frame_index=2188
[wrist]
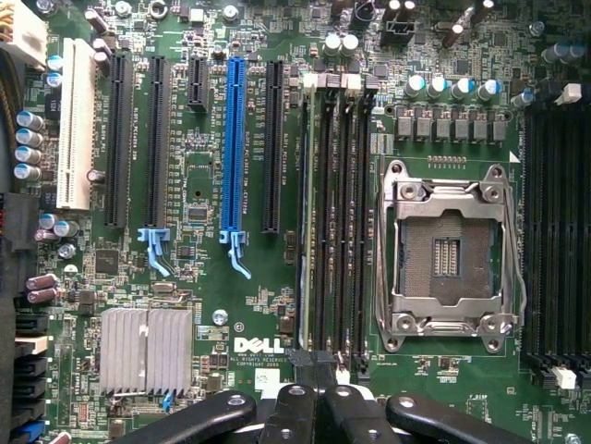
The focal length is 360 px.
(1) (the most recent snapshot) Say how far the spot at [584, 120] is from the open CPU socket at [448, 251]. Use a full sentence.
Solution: Taking depth into account, the spot at [584, 120] and the open CPU socket at [448, 251] are 10.6 cm apart.
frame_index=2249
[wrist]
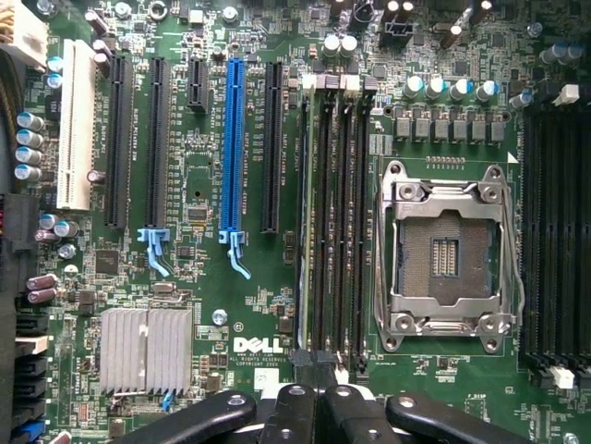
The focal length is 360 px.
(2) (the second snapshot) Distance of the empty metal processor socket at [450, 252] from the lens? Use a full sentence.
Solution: In camera coordinates, the empty metal processor socket at [450, 252] has a depth of 19.9 cm.
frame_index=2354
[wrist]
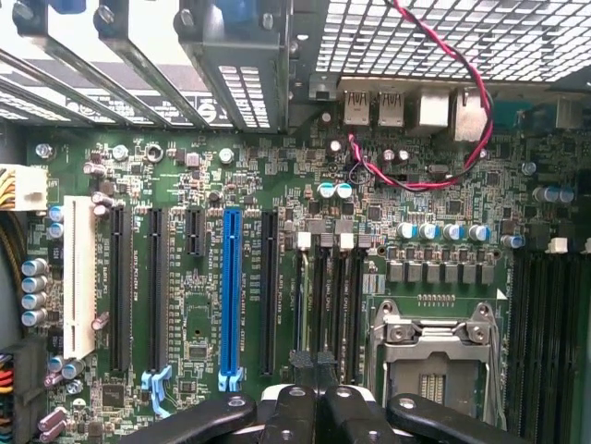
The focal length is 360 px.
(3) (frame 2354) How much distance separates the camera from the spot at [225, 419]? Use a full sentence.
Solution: Along the camera's viewing axis, the spot at [225, 419] is 8.3 cm out.
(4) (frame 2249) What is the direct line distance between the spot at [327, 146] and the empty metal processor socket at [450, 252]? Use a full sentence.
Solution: From the spot at [327, 146] to the empty metal processor socket at [450, 252] it is 8.9 cm.
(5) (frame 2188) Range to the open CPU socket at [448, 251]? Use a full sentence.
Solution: The open CPU socket at [448, 251] is at a depth of 19.8 cm.
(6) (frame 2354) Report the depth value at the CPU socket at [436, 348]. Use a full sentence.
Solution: The range from the camera to the CPU socket at [436, 348] is 20.1 cm.
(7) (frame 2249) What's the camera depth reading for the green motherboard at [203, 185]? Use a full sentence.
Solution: The green motherboard at [203, 185] lies at roughly 19.8 cm from the camera.
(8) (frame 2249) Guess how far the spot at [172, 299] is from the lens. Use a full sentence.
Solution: The camera sees the spot at [172, 299] at a depth of 19.6 cm.
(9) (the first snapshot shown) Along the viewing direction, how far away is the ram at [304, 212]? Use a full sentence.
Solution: From the lens, the ram at [304, 212] is about 19.3 cm away.
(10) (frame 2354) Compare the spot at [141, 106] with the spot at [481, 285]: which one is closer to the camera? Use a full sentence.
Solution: Looking at the spot at [141, 106] and the spot at [481, 285], what sits nearer the lens is the spot at [141, 106].
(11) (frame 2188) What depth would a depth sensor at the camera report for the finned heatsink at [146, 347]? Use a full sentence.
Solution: As far as I can tell, the finned heatsink at [146, 347] is 18.7 cm from the camera.
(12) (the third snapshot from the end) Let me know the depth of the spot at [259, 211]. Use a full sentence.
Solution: Measured from the camera, the spot at [259, 211] is 19.7 cm away.
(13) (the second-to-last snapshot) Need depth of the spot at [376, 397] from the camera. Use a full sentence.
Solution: The camera is separated from the spot at [376, 397] by 19.7 cm.
